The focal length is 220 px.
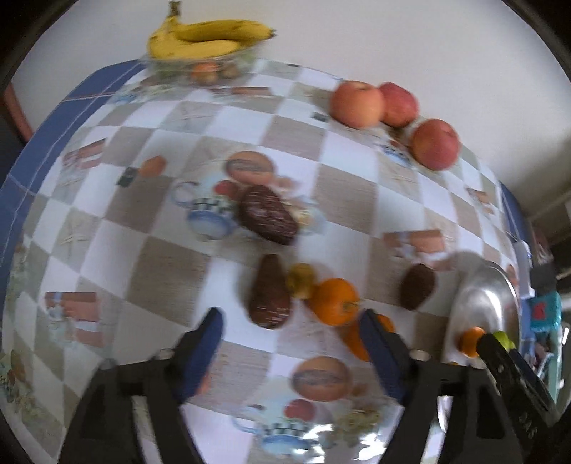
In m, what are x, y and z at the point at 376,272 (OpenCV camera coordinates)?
(0.082, 0.020, 0.194)

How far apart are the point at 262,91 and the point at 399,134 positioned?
0.721ft

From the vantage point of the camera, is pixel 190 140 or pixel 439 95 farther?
pixel 439 95

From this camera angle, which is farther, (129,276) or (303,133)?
(303,133)

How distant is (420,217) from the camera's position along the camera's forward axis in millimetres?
218

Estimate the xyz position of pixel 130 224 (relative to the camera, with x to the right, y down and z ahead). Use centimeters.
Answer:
(-14.9, -2.5, 16.5)

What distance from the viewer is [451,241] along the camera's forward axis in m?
0.219

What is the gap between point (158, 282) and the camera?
156mm

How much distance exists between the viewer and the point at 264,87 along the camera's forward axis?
25.9cm

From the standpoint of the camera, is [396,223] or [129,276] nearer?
[129,276]

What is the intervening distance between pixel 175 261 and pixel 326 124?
23.2 cm

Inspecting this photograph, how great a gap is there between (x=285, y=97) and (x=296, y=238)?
0.216m

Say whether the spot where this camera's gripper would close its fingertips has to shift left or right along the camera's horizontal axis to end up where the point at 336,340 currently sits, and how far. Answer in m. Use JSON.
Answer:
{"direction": "right", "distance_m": 0.039}

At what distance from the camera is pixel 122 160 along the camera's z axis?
181 millimetres

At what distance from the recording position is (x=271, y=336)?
0.161 metres

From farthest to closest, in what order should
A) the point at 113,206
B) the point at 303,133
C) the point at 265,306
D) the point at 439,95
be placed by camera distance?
the point at 439,95 → the point at 303,133 → the point at 113,206 → the point at 265,306

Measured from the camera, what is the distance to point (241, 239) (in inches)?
7.14

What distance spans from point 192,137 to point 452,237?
33.2 centimetres

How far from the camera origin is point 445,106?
0.274 metres

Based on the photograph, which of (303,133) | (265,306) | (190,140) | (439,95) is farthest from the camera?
(439,95)

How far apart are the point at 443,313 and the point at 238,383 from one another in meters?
0.219

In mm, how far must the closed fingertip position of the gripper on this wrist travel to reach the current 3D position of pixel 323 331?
57

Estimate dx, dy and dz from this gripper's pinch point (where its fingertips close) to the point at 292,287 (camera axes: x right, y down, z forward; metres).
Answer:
(0.003, -0.008, 0.027)

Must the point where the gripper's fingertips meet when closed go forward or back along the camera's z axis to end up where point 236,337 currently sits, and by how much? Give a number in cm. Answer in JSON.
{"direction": "forward", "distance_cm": 2.5}

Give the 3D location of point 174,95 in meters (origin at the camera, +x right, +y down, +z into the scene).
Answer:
(-0.167, -0.227, 0.226)

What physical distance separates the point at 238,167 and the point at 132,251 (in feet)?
0.422

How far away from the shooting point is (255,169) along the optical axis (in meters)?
0.202
